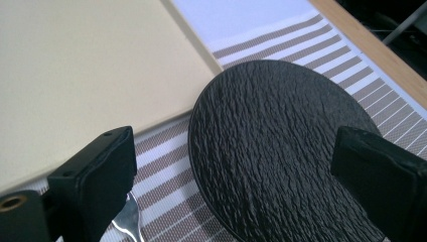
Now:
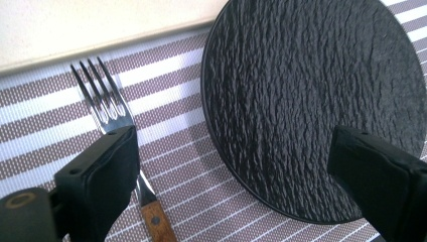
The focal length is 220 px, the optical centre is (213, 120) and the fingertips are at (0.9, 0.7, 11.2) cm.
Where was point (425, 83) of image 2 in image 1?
[375, 123]
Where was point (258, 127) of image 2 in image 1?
[246, 187]
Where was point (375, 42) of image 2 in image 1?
[323, 100]
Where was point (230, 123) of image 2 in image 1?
[220, 188]
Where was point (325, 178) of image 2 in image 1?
[320, 223]
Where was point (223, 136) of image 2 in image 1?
[216, 200]
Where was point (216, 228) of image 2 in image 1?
out of view
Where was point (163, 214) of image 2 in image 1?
out of view
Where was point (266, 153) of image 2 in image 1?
[259, 209]
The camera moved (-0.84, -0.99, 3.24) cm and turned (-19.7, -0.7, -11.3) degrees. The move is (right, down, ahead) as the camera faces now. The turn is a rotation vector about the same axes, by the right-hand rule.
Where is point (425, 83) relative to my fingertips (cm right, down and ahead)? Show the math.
In image 1: (375, 123)
Lens distortion: small
Corrected for the turn = (375, 123) rotated by (19.7, 0.7, 11.3) degrees = (388, 79)
Shift in x = 388 - 425 = -37 px
Pixels from centre = 388 - 213 = 175 px
Depth = (focal length * move right - pixels from centre * move ahead) / shift = (220 * (-0.84) - 175 * 3.24) / (-37) = (-184.8 - 567) / (-37) = -751.8 / (-37) = 20.3 cm
Right of the camera: about 19.8 cm
Down from the camera: about -3.5 cm
Offset = (right, down, depth) - fingertips = (19.8, -3.5, 20.3) - (0.9, 0.7, 11.2) = (18.9, -4.2, 9.1) cm
Between the fingers? no
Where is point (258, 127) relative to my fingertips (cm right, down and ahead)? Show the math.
In image 1: (246, 187)
Lens distortion: small
Corrected for the turn = (246, 187) rotated by (19.7, 0.7, 11.3) degrees = (241, 115)
Shift in x = 241 - 258 = -17 px
Pixels from centre = 241 - 213 = 28 px
Depth = (focal length * move right - pixels from centre * move ahead) / shift = (220 * (-0.84) - 28 * 3.24) / (-17) = (-184.8 - 90.72) / (-17) = -275.52 / (-17) = 16.2 cm
Right of the camera = (x - centre x) * depth / focal length = (258 - 213) * 16.2 / 220 = 3.3 cm
Down from the camera = (y - centre y) * depth / focal length = (127 - 120) * 16.2 / 220 = 0.5 cm
Offset = (right, down, depth) - fingertips = (3.3, 0.5, 16.2) - (0.9, 0.7, 11.2) = (2.4, -0.2, 5.0) cm
Between the fingers? no
